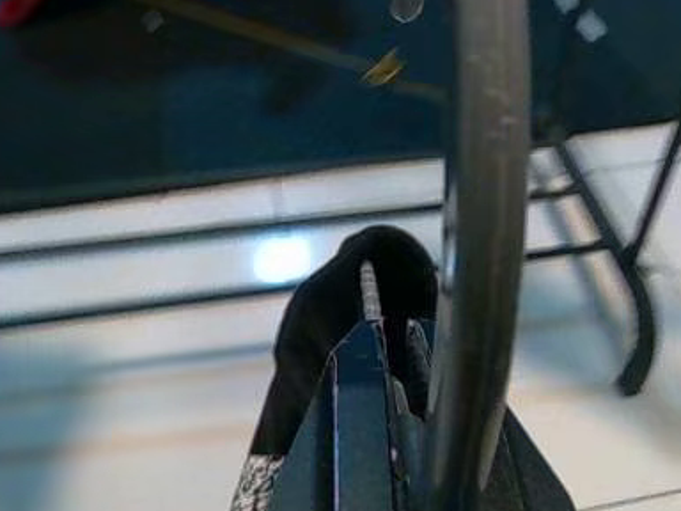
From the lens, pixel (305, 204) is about 112.9 centimetres away.
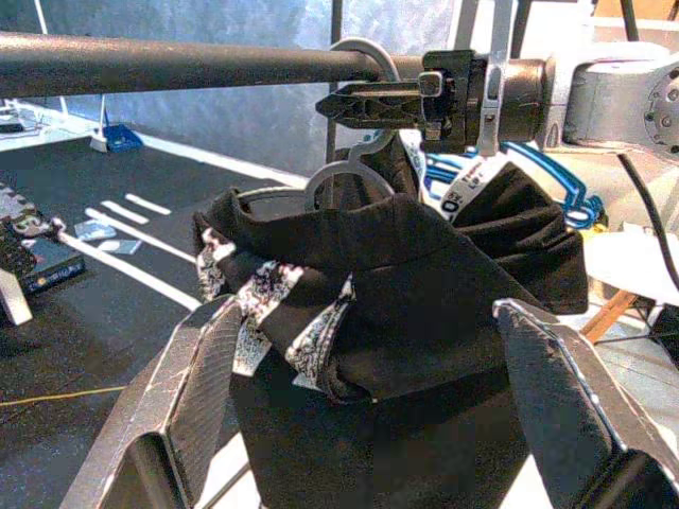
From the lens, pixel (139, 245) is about 161.6 centimetres away.
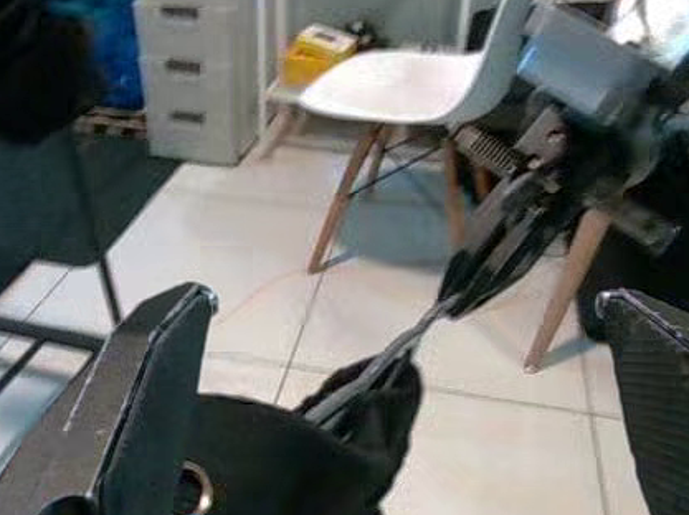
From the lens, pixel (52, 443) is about 7.5 centimetres away.
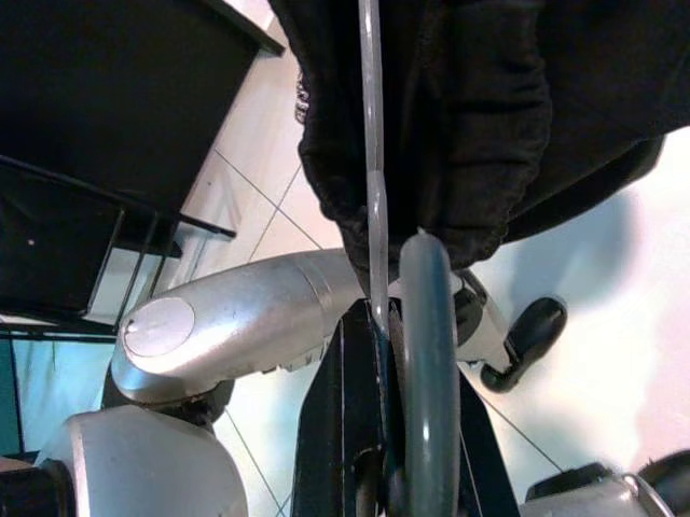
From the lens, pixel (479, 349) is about 55.2 centimetres away.
